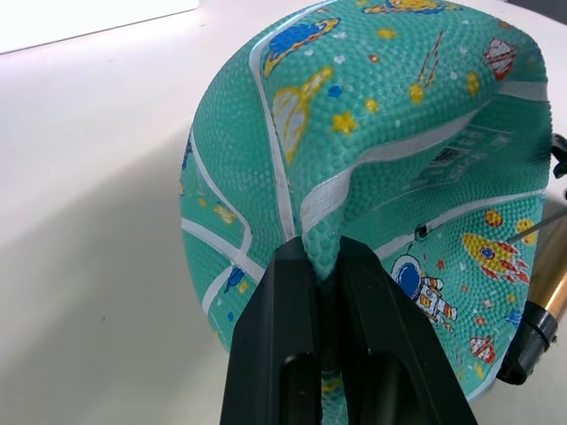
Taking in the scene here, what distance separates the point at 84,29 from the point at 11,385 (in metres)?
0.312

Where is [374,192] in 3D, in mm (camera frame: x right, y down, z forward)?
(24, -4, 93)

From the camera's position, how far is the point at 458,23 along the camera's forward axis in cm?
9.7

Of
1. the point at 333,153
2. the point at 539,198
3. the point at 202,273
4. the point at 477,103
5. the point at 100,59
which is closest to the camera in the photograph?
the point at 333,153

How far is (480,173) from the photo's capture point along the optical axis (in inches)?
6.15

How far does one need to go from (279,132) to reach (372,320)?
0.050 metres

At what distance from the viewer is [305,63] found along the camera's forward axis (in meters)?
0.082

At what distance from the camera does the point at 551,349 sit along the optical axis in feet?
0.673

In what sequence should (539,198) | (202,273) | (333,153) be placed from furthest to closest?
(539,198) > (202,273) > (333,153)

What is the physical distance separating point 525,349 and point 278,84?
0.634ft

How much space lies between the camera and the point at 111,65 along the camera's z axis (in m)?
0.318

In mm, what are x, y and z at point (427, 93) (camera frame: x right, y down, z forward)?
(34, -27, 83)

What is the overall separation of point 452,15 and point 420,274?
0.102 m

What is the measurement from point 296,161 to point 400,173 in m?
0.031

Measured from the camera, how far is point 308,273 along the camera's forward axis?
7.2cm

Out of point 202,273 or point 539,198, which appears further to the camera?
point 539,198

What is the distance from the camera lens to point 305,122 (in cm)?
7.8

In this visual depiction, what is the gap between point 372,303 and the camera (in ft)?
0.215

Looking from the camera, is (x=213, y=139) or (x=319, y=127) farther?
(x=213, y=139)

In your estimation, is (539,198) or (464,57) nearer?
(464,57)

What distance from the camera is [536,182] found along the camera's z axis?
0.539 feet

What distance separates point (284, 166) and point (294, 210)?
0.46 inches

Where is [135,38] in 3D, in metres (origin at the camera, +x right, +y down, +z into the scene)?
(-0.149, -0.169, 0.347)
